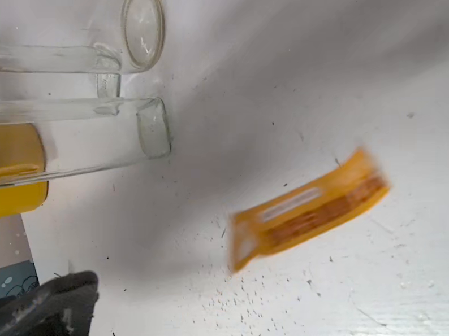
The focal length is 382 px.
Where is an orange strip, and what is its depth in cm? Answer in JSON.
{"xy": [309, 208], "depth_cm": 25.4}
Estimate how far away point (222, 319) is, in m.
0.349
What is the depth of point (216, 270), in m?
0.341
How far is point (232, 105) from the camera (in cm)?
28.7
